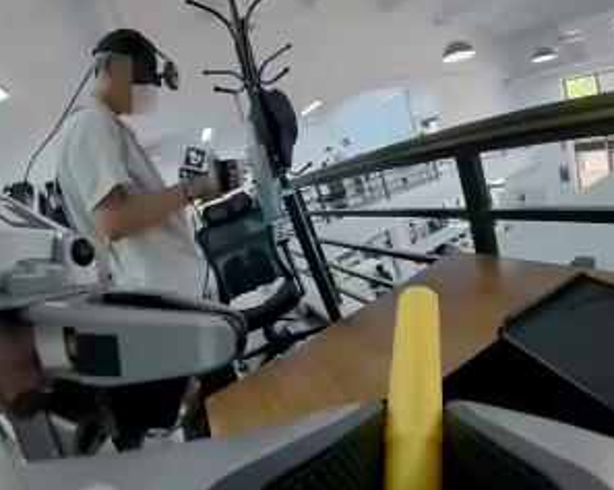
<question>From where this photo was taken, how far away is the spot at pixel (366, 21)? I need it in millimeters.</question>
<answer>4516 mm</answer>
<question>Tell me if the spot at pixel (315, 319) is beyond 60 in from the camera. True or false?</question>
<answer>True</answer>
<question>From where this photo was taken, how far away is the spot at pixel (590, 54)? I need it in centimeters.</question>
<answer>341.3 cm</answer>
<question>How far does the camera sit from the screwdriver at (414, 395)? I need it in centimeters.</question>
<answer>9.5 cm</answer>
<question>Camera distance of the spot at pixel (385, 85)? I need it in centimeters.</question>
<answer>482.7 cm</answer>
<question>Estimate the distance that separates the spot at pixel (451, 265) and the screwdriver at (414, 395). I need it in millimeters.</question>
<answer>599 mm</answer>
